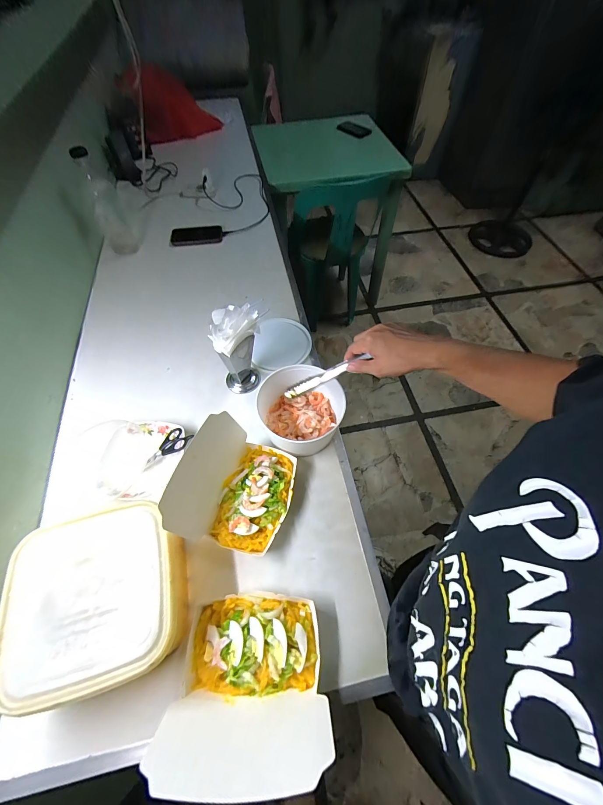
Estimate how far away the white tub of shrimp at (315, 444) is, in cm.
60.3
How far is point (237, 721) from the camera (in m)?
0.32
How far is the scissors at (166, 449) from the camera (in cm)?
58.9
